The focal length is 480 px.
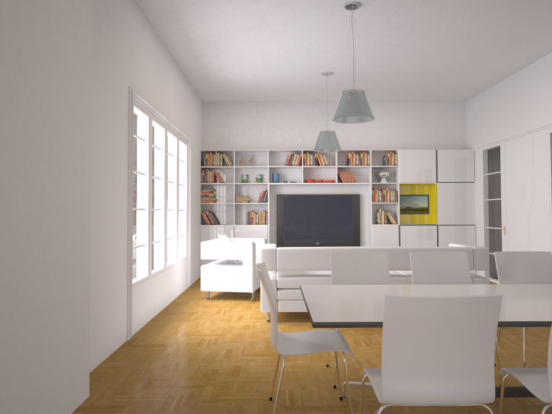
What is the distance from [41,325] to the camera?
2.62 meters

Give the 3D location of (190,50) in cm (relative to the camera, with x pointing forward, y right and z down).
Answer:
(661, -119, -203)

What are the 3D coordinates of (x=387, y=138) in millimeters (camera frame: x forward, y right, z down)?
(9721, 2275, -1194)

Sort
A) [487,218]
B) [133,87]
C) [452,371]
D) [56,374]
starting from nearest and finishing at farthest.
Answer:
[452,371], [56,374], [133,87], [487,218]

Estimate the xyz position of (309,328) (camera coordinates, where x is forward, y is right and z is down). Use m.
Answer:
(5.20, 0.37, 1.43)

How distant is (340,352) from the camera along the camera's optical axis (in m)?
4.28

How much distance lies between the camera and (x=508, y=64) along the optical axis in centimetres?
728

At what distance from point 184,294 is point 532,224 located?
17.7ft

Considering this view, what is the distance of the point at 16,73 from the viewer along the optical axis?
2.37 m

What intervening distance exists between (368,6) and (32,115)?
390 cm

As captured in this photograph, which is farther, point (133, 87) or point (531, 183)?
point (531, 183)

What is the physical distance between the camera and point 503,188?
815 cm

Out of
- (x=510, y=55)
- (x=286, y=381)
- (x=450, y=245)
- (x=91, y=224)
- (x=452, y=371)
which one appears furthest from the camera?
(x=510, y=55)

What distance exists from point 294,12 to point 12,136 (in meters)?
3.81

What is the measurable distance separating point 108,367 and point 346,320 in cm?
242

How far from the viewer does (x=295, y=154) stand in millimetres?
9394

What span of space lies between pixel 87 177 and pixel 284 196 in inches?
252

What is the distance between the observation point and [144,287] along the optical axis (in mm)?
5358

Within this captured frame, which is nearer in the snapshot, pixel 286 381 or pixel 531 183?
pixel 286 381

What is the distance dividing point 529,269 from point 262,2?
368 centimetres

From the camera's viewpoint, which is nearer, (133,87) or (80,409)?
(80,409)

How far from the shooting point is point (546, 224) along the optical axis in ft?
22.5

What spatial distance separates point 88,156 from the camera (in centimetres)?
328
